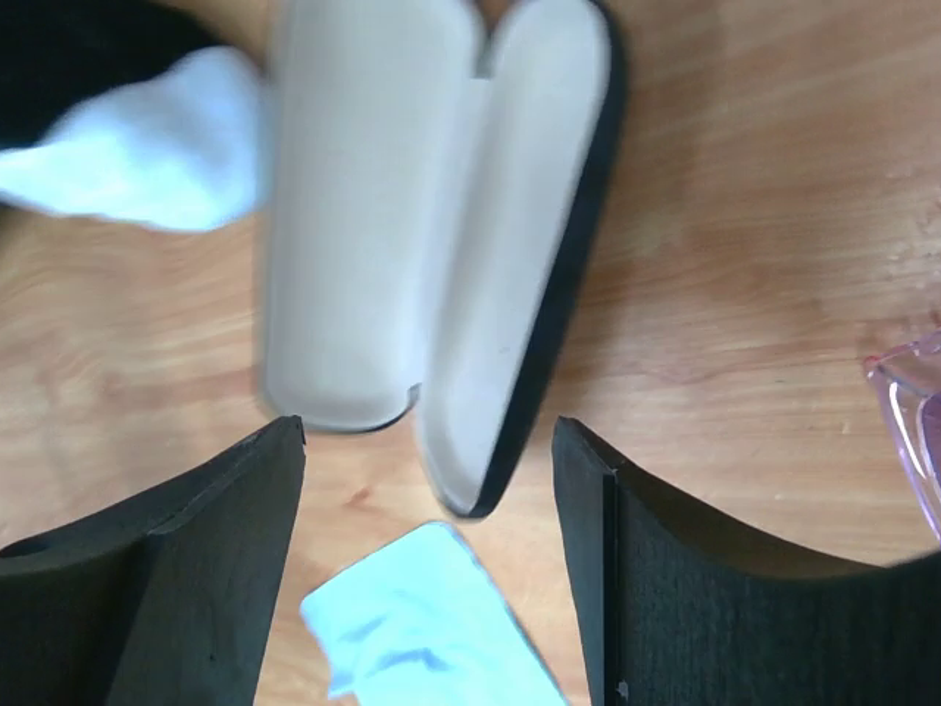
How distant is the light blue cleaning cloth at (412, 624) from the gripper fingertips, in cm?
About 18.1 centimeters from the light blue cleaning cloth at (412, 624).

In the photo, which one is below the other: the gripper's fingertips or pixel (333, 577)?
In the photo, pixel (333, 577) is below the gripper's fingertips.

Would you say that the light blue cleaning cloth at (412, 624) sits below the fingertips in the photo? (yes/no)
Yes.

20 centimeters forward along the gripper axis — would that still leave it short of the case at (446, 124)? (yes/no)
No

